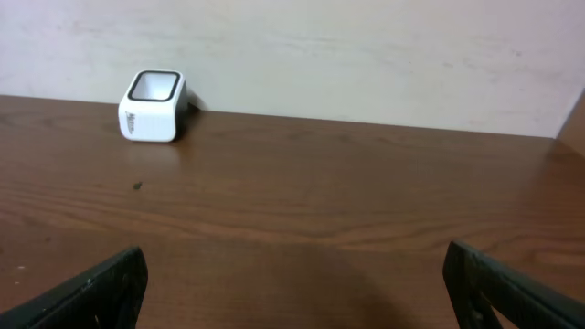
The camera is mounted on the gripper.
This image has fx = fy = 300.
- Range to pixel <248, 271>?
- Depth: 28.7 cm.
- How much farther away does pixel <348, 217> sit than pixel <411, 262>?
- The gap is 5.4 cm.
- Depth reading at pixel <260, 198>?
- Depth: 38.3 cm.
- Who's closer to the camera, pixel <306, 268> or pixel <462, 312>?
- Pixel <462, 312> sits closer.
- What's the 3D distance pixel <306, 268> to pixel <348, 217>?
- Roughly 9.6 cm.
